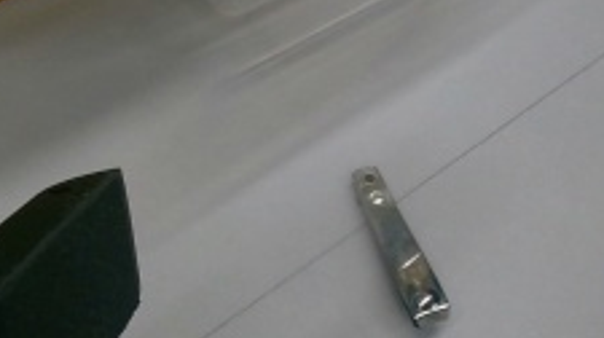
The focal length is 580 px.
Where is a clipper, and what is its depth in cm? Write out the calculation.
Location: (401, 250)
Opposite edges: (359, 169), (436, 323)
Apparent span = sqrt((436 - 359)^2 + (323 - 169)^2) = 172 px
True span ≈ 5.7 cm
Distance = focal length * true span / apparent span = 580 * 5.7 / 172 = 19.2 cm
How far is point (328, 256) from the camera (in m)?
0.188
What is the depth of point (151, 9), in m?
0.218
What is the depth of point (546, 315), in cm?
18.8
